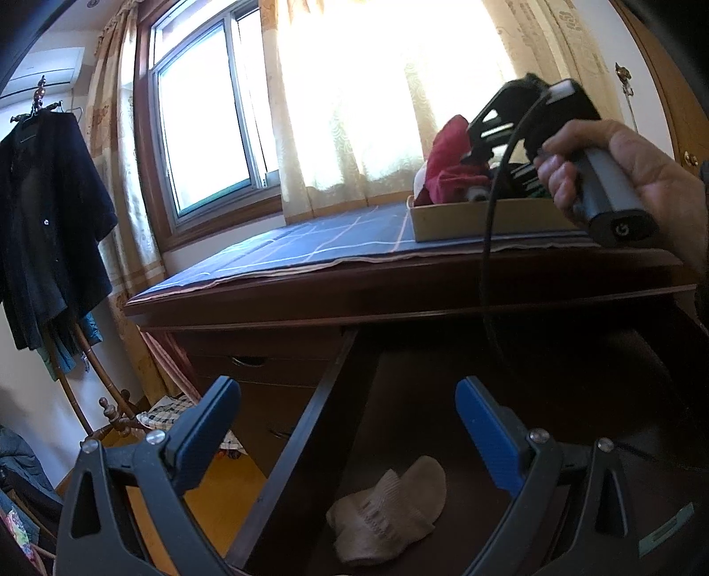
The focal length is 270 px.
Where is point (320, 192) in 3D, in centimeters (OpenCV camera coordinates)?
(-8.2, -34.5, 79.8)

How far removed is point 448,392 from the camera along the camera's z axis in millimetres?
250

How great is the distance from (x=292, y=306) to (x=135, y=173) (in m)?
1.352

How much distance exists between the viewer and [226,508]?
64.8 centimetres

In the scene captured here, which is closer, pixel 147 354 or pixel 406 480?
pixel 406 480

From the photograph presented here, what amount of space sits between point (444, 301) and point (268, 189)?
894 millimetres

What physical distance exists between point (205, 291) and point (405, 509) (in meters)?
0.286

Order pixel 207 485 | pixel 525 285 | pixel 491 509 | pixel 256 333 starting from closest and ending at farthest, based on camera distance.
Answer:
pixel 491 509, pixel 525 285, pixel 256 333, pixel 207 485

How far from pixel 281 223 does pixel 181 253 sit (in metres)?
0.602

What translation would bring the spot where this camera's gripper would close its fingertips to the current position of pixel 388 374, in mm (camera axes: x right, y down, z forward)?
(47, 47, 169)

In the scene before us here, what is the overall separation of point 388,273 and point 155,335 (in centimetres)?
42.8

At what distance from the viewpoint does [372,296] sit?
8.93 inches

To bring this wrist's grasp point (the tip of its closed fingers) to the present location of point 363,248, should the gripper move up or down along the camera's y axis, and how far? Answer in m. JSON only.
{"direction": "up", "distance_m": 0.086}

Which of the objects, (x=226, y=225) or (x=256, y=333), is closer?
(x=256, y=333)

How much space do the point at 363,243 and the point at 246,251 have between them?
0.883 ft

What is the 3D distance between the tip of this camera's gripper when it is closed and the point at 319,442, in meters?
0.070

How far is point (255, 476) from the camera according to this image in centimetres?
78.5

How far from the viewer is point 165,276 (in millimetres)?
1163

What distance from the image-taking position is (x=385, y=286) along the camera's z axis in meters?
0.218

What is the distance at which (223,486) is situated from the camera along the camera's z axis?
2.434ft

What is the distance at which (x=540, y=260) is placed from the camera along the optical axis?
6.65 inches

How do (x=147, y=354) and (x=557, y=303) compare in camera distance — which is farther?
(x=147, y=354)

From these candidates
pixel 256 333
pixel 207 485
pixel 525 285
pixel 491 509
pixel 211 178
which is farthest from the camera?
pixel 211 178

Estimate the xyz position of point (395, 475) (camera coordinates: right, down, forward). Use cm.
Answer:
(3.3, 11.9, 15.8)

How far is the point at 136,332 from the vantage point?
3.509 ft

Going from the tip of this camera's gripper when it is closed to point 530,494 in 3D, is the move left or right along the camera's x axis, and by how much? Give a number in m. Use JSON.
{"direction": "right", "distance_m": 0.047}

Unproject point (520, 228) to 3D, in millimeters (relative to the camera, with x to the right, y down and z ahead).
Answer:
(160, -68, 207)
